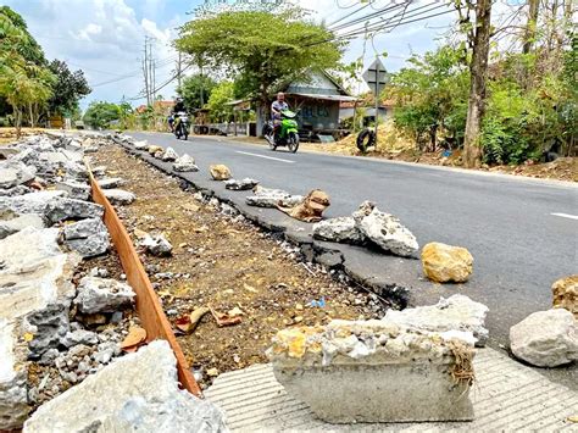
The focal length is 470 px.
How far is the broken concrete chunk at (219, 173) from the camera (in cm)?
649.6
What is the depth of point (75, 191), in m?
5.367
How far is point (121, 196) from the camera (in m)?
5.242
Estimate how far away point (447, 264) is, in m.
2.598
